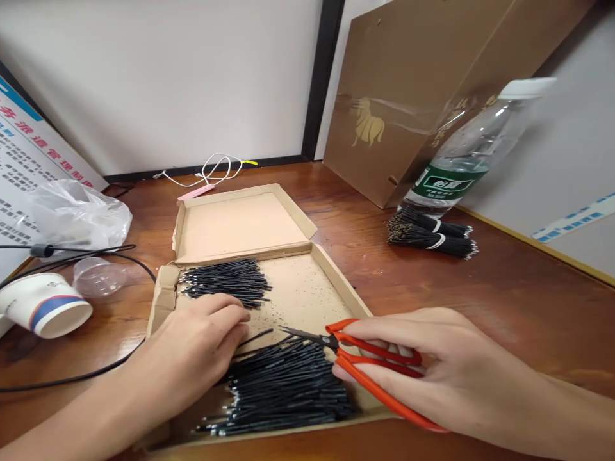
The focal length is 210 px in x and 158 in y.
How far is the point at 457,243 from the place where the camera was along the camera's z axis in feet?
1.22

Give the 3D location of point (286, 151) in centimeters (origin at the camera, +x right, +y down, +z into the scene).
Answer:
(-6.3, -30.4, 61.8)

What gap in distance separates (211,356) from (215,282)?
121 millimetres

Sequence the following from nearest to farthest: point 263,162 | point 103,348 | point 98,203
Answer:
point 103,348 → point 98,203 → point 263,162

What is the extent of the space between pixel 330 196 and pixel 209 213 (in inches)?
10.46

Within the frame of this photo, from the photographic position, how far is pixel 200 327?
135 mm

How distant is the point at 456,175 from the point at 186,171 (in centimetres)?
58.7

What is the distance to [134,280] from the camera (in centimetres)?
23.9

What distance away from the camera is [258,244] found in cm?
30.4

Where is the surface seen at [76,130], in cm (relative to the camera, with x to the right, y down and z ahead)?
(-56.8, -34.5, 37.0)

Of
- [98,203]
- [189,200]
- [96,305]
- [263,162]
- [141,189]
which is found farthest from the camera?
[263,162]

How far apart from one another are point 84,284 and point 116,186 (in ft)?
1.52

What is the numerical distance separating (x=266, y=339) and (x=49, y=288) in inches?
10.56

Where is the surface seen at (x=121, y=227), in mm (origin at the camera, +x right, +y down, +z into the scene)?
(-327, -8, 288)

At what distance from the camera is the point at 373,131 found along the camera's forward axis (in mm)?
448

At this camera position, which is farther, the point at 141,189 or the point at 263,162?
the point at 263,162

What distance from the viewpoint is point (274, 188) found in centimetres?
44.2

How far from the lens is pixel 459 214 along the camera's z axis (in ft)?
1.69

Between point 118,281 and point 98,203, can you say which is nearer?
point 118,281

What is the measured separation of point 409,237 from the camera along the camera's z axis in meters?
0.34

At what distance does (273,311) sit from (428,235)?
0.25 m

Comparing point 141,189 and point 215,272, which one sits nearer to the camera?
point 215,272

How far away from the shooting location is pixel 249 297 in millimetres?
246
